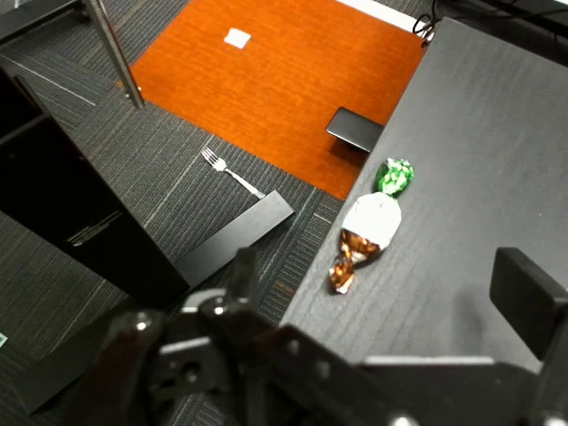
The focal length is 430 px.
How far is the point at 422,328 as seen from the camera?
0.571ft

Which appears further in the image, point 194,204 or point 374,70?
point 374,70

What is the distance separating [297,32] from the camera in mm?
1208

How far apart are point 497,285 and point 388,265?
4.3cm

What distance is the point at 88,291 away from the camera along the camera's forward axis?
36.67 inches

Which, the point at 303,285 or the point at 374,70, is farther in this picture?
the point at 374,70

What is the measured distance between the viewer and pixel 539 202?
0.197m

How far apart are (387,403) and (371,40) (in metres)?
1.264

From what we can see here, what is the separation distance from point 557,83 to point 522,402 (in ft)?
0.670

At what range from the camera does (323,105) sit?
112.2 centimetres

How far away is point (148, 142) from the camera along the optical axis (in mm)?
1067

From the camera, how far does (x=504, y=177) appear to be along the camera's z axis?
20.2 centimetres

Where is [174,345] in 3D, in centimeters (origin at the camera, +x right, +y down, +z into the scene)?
(-2.8, 3.4, 11.0)

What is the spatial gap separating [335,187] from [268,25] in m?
0.522

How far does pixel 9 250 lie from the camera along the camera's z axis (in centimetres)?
96.2

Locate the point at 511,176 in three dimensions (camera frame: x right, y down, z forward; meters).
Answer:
(0.107, -0.017, 0.202)

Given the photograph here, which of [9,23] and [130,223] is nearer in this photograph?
[130,223]
